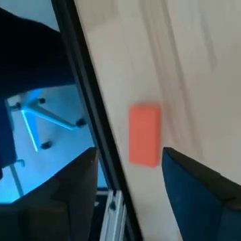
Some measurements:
[request] So is the black frame rail near (93, 127) left of the fingers, or right of them?
A) right
B) left
[reply] B
[request] how far ahead of the gripper tips is the black frame rail near (93, 127) along its axis
A) 528 millimetres
B) 154 millimetres
C) 285 millimetres
D) 979 millimetres
[reply] B
